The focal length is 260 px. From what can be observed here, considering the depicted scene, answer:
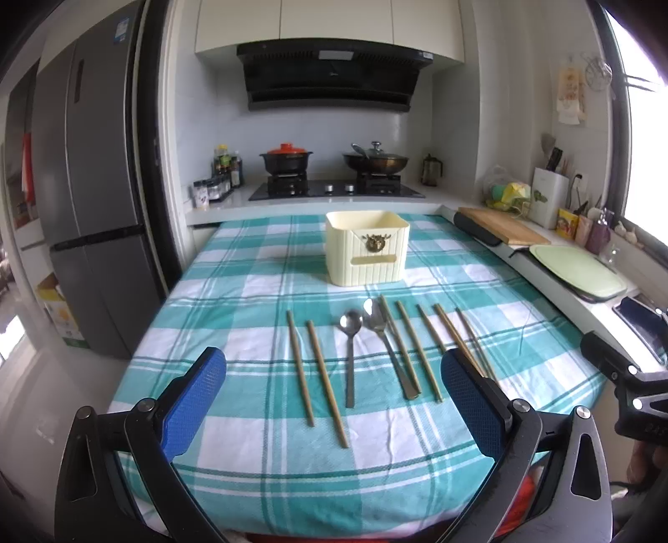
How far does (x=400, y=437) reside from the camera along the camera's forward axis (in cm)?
24.6

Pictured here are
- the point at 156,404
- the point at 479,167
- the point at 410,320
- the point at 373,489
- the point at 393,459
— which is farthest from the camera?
the point at 479,167

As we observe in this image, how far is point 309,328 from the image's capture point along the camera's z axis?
0.418m

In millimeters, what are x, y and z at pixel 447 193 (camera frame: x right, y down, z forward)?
(590, -424, 1179)

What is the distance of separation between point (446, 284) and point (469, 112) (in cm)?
97.4

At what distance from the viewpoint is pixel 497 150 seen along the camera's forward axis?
93.3 cm

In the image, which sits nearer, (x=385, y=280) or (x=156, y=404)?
(x=156, y=404)

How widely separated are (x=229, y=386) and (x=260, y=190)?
100.0 cm

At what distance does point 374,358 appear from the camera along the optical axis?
36.2cm

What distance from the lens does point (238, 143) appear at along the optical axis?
4.091ft

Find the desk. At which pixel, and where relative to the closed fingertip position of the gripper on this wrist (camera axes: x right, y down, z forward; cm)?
(234, 292), offset (-20.2, -0.2, 37.9)

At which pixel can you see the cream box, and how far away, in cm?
(366, 252), 50.1 cm

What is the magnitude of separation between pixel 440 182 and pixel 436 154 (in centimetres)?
17.8

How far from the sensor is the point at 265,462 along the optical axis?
218 mm

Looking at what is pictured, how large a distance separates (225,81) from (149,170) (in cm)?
80.4

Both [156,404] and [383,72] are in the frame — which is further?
[383,72]

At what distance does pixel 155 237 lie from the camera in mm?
823

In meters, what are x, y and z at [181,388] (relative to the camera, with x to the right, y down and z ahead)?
(-0.054, 0.040, 0.075)

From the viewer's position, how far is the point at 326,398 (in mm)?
301
